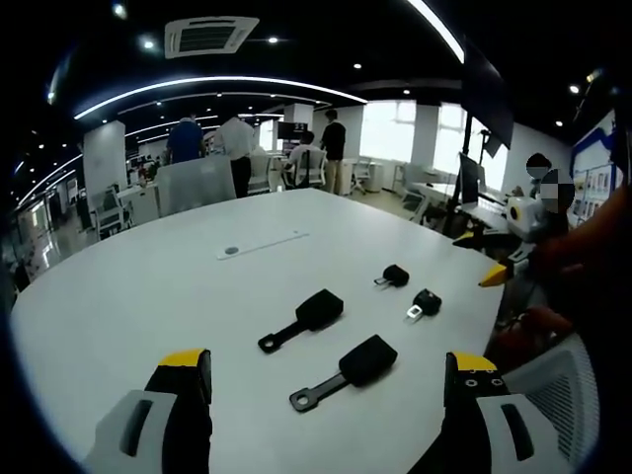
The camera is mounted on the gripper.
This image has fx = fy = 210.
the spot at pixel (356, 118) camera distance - 4.87 m.
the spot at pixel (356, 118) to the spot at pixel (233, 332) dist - 6.08 m.
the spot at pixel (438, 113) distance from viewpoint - 3.22 m.
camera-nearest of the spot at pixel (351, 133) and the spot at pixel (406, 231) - The spot at pixel (406, 231).
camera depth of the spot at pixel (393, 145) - 4.35 m.
